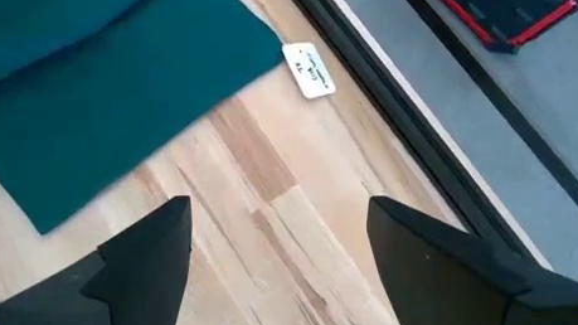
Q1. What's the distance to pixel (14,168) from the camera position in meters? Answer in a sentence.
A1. It's 0.26 m away.

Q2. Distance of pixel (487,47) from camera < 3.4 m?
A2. Yes.

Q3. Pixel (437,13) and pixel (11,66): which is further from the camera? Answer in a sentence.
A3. That would be pixel (437,13).

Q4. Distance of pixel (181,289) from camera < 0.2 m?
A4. Yes.

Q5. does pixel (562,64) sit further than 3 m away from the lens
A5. No.

